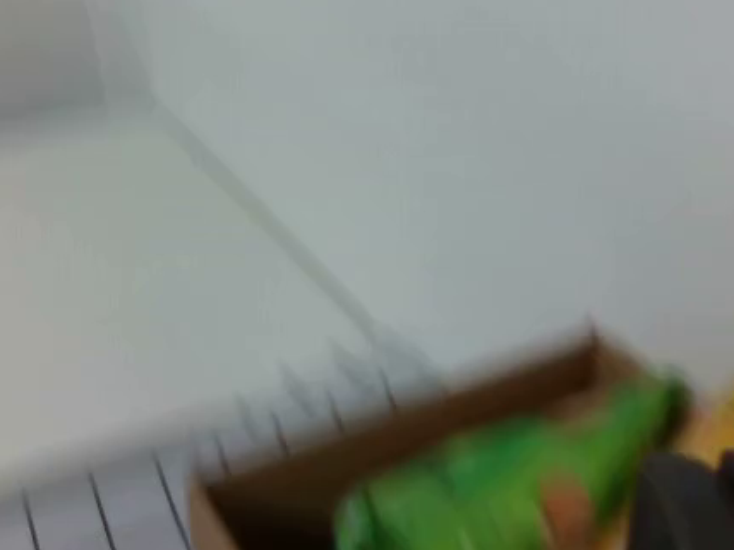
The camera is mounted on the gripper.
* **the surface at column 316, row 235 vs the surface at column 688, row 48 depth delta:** 387 mm.
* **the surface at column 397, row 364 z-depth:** 697 mm.
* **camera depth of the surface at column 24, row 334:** 766 mm.
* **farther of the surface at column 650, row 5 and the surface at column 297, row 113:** The surface at column 297, row 113.
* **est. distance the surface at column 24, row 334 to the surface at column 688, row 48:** 539 mm.
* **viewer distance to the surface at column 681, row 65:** 408 mm.
